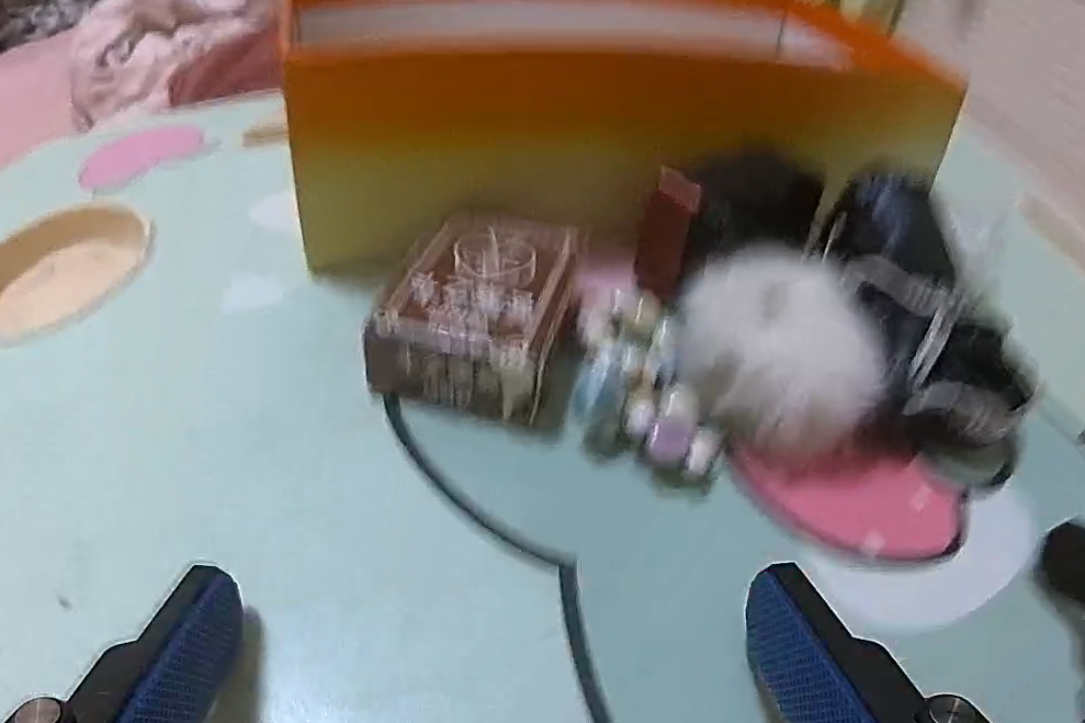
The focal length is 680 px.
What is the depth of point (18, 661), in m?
0.100
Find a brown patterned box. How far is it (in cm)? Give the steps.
Position in the image: (474, 320)
Endpoints: (385, 291), (566, 332)
Size in the image = sqrt((566 - 385)^2 + (332 - 291)^2) = 186 px
Physical size: about 4.1 cm
Depth = focal length * physical size / size in the image = 680 * 4.1 / 186 = 15.0 cm
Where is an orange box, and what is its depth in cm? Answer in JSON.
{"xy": [606, 145], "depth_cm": 17.5}
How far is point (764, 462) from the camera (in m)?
0.142
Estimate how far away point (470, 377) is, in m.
0.141
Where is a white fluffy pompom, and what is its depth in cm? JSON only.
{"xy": [781, 353], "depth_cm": 13.2}
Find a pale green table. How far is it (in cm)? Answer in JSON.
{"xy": [57, 518], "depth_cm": 12.4}
